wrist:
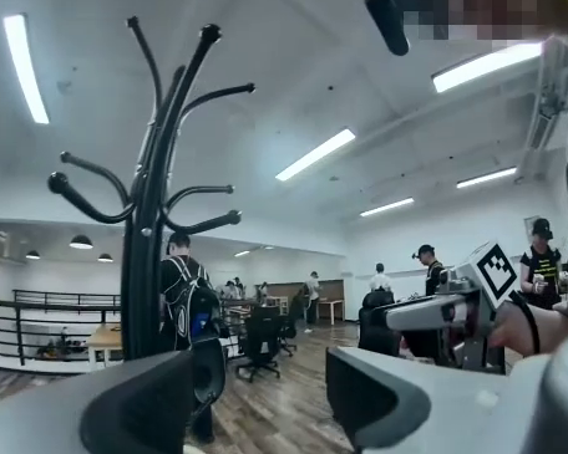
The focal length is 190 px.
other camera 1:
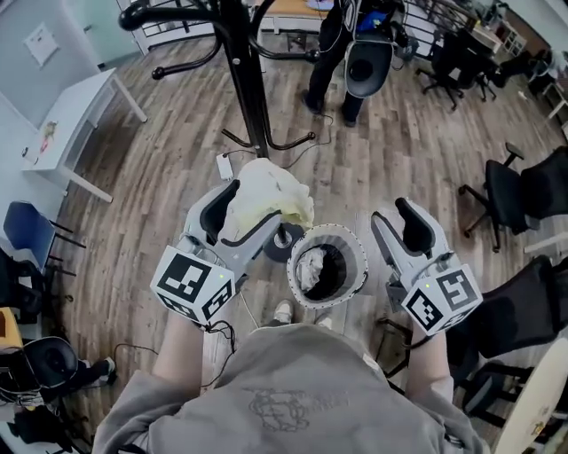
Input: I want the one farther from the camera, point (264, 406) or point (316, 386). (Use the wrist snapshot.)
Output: point (316, 386)
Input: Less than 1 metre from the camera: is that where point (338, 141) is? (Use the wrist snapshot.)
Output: no
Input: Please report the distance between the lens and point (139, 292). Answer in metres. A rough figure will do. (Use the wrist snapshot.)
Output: 0.2 metres
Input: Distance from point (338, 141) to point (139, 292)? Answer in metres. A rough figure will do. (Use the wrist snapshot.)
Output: 2.3 metres
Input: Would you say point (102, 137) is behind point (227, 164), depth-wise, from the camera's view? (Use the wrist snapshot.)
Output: no
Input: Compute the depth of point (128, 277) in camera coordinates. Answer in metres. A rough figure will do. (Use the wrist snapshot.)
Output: 0.2 metres
